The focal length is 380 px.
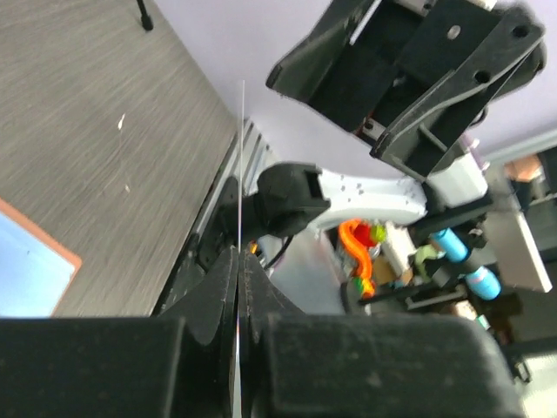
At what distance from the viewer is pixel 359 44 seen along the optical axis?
0.248m

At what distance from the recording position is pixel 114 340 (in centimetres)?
3.1

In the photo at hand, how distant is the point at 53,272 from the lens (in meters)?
0.282

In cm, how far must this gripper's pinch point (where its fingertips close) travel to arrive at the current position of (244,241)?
37.4

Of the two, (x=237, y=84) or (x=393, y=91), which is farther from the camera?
(x=237, y=84)

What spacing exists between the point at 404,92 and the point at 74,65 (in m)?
0.349

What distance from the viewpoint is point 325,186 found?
1.627 feet

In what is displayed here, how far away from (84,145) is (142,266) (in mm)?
137

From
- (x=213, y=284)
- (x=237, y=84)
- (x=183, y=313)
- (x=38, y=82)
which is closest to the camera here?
(x=183, y=313)

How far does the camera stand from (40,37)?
1.204ft

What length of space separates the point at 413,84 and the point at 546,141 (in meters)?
0.621

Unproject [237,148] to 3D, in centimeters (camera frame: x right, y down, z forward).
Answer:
(-7.6, -11.0, 67.9)

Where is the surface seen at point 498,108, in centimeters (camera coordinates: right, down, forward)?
(39.4, -18.1, 71.4)

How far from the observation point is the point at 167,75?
1.845 ft

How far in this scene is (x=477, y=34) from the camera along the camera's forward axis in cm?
22.6

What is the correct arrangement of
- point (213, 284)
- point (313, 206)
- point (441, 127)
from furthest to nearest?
1. point (313, 206)
2. point (441, 127)
3. point (213, 284)

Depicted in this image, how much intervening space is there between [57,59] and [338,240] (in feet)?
2.388

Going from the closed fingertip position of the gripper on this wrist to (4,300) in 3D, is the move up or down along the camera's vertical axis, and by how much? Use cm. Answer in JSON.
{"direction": "down", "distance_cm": 4.5}

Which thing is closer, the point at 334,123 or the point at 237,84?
the point at 334,123

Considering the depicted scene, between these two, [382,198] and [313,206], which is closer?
[313,206]

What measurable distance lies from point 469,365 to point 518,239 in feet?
3.560

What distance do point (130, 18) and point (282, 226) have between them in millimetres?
377

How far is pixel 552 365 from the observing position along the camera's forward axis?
12.585 ft

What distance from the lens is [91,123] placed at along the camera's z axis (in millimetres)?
389

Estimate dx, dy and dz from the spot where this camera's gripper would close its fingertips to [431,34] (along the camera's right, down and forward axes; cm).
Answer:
(10.9, -12.3, 8.5)

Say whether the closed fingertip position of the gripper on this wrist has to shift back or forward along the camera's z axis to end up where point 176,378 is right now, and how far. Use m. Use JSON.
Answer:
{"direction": "back", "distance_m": 0.115}

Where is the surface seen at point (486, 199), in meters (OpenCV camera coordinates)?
(0.283, -0.013, 0.543)
